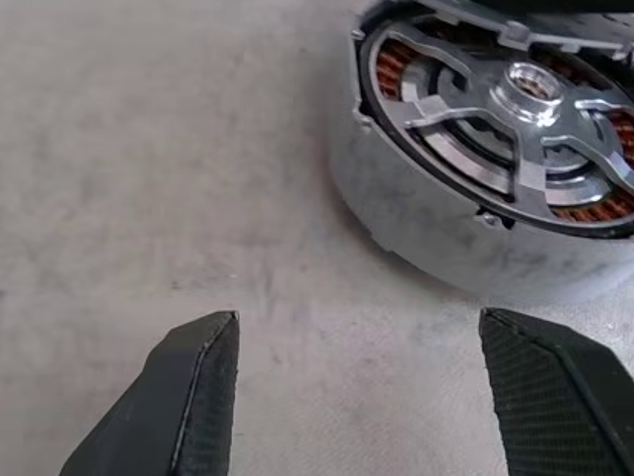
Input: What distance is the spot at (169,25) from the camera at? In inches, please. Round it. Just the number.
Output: 7
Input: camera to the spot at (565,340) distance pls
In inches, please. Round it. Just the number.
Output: 3
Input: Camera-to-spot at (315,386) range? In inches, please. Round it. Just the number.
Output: 5
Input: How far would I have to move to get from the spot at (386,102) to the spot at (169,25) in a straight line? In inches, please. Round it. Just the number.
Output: 3
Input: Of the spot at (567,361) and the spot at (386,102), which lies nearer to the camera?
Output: spot at (567,361)
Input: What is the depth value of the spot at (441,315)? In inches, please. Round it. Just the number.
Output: 5
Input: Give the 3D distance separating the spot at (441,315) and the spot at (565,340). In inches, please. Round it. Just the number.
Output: 2
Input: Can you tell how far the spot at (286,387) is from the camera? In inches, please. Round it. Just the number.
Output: 5
